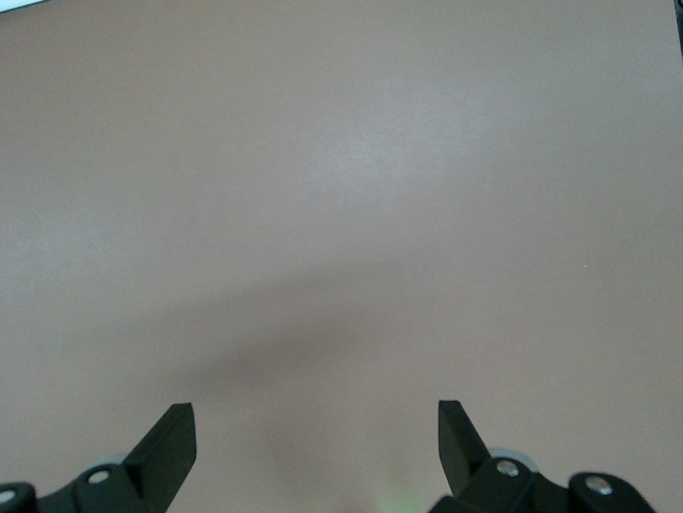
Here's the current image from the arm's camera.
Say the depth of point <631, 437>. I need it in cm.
~67.9 centimetres

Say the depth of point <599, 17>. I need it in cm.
~59.8 centimetres

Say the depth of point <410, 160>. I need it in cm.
~62.8 centimetres

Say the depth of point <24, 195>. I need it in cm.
~64.1 centimetres

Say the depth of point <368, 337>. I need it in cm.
~66.3 centimetres

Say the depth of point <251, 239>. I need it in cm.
~64.7 centimetres

